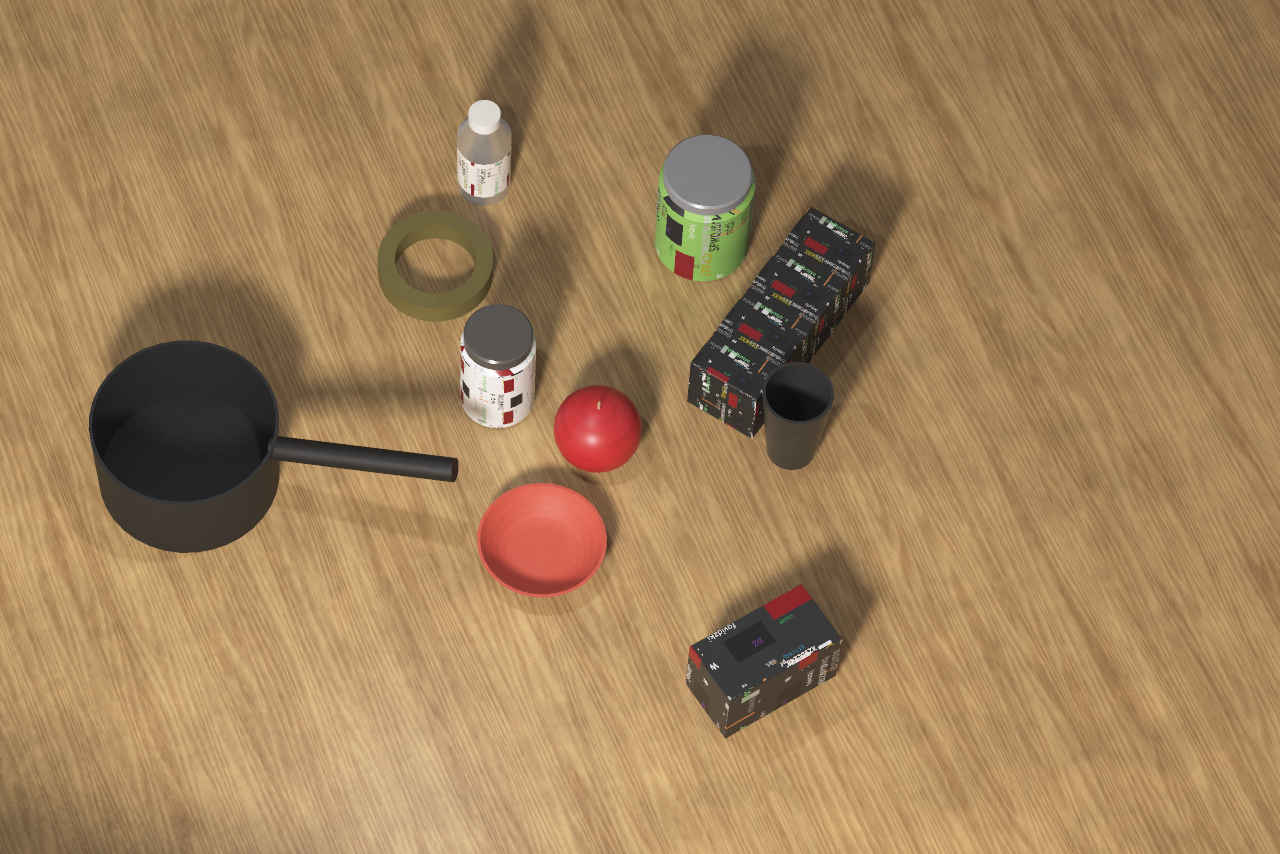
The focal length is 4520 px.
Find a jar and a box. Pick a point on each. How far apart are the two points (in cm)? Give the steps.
Jar: pixel (497, 366), depth ≈ 406.5 cm
Box: pixel (763, 661), depth ≈ 396.8 cm
Gap in the image plane ≈ 35.2 cm
Depth gap = 406.5 - 396.8 = 9.7 cm
Total distance = √(gap in the image plane² + depth gap²) = √(35.2² + 9.7²) = 36.5 cm
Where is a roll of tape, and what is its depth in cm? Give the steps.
Location: (430, 230)
Opposite edges: (378, 266), (492, 266)
Apparent size = 492 - 378 = 114 px
Real size ≈ 10.6 cm
Depth = focal length · real size / apparent size = 4520 · 10.6 / 114 = 420.3 cm
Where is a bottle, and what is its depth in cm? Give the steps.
Location: (484, 155)
Opposite edges: (457, 153), (510, 153)
Apparent size = 510 - 457 = 53 px
Real size ≈ 4.9 cm
Depth = focal length · real size / apparent size = 4520 · 4.9 / 53 = 417.9 cm
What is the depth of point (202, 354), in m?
4.100
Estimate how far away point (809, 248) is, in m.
4.187
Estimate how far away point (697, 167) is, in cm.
416.0
